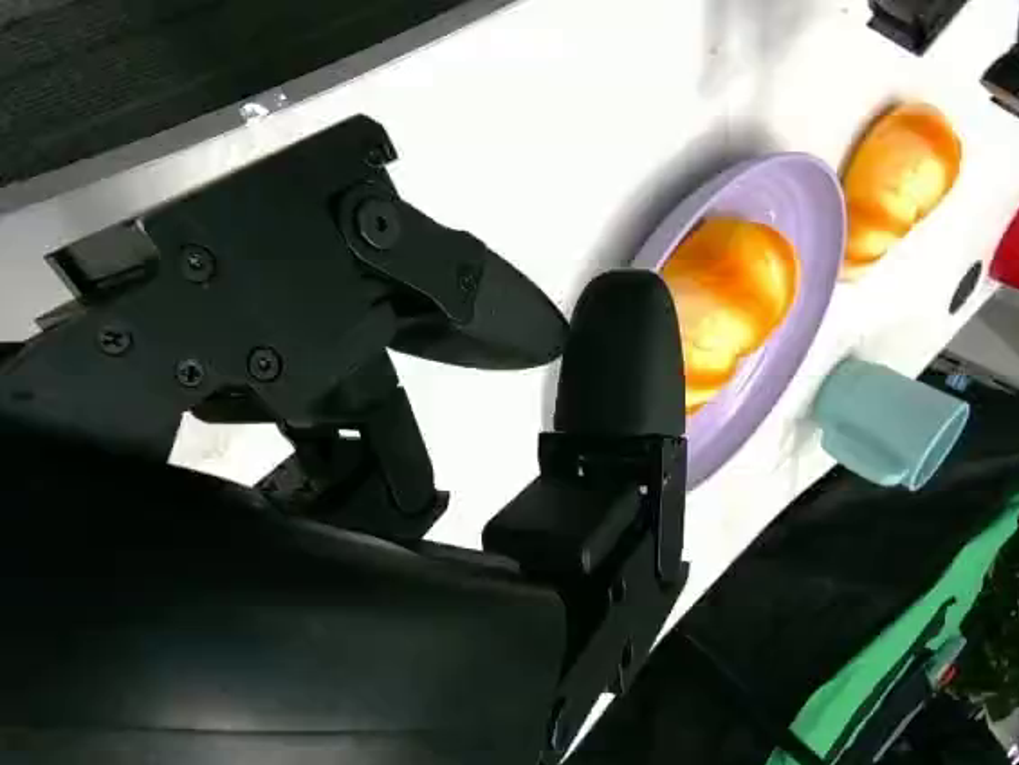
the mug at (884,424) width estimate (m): 0.111
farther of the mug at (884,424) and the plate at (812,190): mug
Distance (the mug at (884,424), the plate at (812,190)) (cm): 23.4
